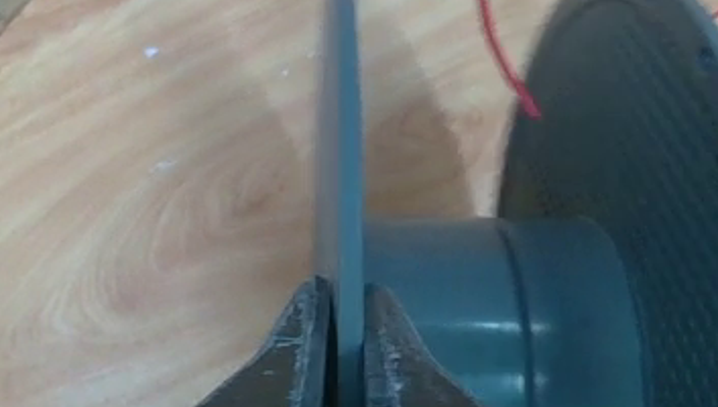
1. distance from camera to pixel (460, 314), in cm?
18.5 cm
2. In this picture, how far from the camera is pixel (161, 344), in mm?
302 mm
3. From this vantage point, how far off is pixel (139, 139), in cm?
30.5 cm
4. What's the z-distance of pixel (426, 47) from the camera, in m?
0.321 m
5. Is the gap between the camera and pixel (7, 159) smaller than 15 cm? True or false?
False
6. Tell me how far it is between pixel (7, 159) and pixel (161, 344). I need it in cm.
8.2 cm
